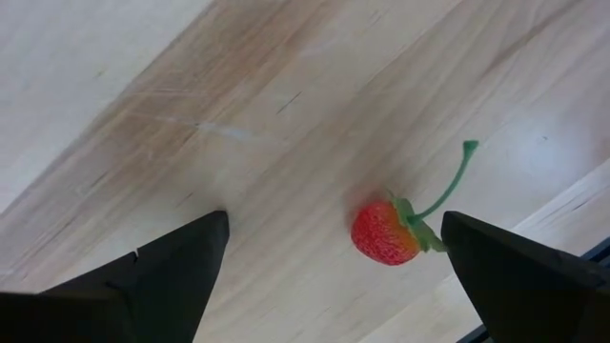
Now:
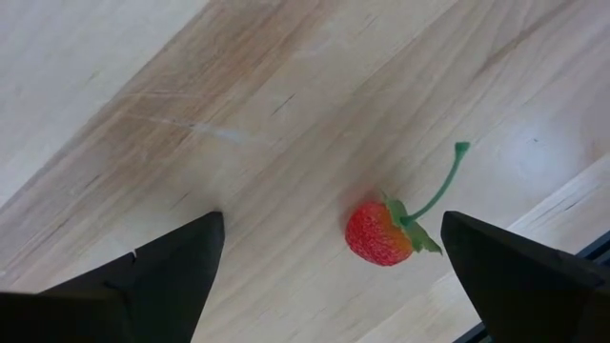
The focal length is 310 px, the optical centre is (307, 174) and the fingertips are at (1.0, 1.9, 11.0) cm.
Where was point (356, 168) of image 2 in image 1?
[363, 166]
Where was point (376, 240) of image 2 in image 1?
[382, 239]
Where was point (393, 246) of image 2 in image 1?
[399, 245]
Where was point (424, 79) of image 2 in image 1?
[431, 78]
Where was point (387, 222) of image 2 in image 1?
[394, 221]
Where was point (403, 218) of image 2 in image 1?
[410, 217]
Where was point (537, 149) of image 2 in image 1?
[545, 147]
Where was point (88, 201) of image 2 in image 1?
[93, 200]
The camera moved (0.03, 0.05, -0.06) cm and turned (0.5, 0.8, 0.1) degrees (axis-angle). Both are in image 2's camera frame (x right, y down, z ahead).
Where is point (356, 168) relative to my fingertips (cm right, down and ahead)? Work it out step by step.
Same point in image 1: (363, 166)
Lens distortion: small
With the camera's turn undone = (363, 166) rotated by (-0.5, -0.8, -0.1) degrees = (359, 169)
Parallax in x = 359 - 356 = 3 px, too small to triangulate
Depth ~ 10.8 cm
Right of the camera = (x - centre x) * depth / focal length = (356 - 307) * 10.8 / 310 = 1.7 cm
Down from the camera = (y - centre y) * depth / focal length = (168 - 174) * 10.8 / 310 = -0.2 cm
From the fingertips = (right, down, depth) - fingertips = (1.7, -0.2, 10.8) - (1.0, 1.9, 11.0) = (0.7, -2.1, -0.2) cm
Between the fingers? no
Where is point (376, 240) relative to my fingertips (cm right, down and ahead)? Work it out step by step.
Same point in image 1: (382, 239)
Lens distortion: small
With the camera's turn undone = (382, 239) rotated by (-0.5, -0.8, -0.1) degrees = (378, 241)
Parallax in x = 378 - 376 = 2 px, too small to triangulate
Depth ~ 10.5 cm
Right of the camera = (x - centre x) * depth / focal length = (376 - 307) * 10.5 / 310 = 2.3 cm
Down from the camera = (y - centre y) * depth / focal length = (240 - 174) * 10.5 / 310 = 2.2 cm
From the fingertips = (right, down, depth) - fingertips = (2.3, 2.2, 10.5) - (1.0, 1.9, 11.0) = (1.3, 0.3, -0.5) cm
Between the fingers? yes
